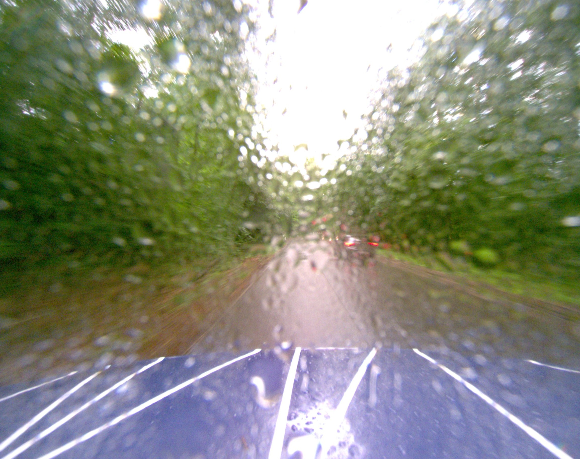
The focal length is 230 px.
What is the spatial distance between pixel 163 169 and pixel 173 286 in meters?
4.83

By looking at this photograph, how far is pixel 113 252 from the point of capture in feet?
21.1

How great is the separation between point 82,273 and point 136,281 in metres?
1.44

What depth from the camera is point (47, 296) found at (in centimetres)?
440

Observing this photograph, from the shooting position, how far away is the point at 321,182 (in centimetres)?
4160

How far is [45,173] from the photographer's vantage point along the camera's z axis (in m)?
6.98

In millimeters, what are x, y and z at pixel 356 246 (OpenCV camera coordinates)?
(3140, 814, 10597)

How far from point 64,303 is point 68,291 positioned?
16.2 inches

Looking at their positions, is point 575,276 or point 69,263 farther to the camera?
point 575,276

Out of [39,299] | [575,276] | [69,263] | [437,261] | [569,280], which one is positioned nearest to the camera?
[39,299]

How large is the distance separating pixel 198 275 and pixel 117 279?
3.52 m

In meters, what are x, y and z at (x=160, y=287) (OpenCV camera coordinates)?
(-3.81, 1.72, 6.91)

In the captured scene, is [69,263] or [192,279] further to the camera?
[192,279]

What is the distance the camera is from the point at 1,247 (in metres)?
4.52

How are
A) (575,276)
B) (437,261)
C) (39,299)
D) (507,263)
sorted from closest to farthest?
(39,299) → (575,276) → (507,263) → (437,261)

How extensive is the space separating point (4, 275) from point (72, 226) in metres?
1.70

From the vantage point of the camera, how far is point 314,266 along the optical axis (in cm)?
1137

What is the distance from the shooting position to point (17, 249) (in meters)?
4.75

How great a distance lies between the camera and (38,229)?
17.6 ft

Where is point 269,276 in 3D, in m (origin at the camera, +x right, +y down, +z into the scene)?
(-0.76, 1.84, 9.00)

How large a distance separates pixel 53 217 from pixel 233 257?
8675 millimetres

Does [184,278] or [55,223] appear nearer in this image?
[55,223]

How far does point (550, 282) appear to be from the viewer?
22.0 ft
